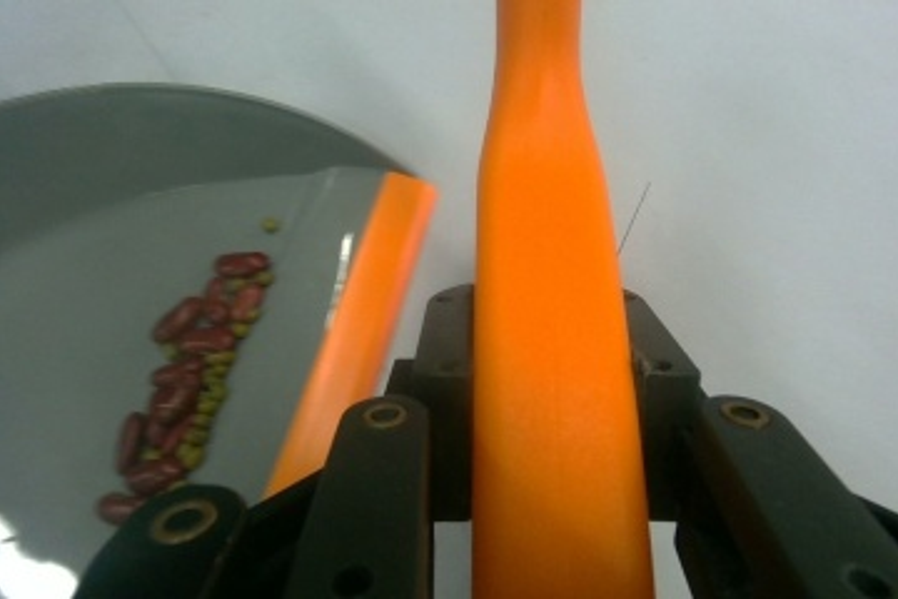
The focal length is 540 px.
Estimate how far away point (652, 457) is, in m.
0.079
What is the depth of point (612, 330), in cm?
8.0
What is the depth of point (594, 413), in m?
0.074
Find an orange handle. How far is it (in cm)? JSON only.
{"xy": [560, 485], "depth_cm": 7.0}
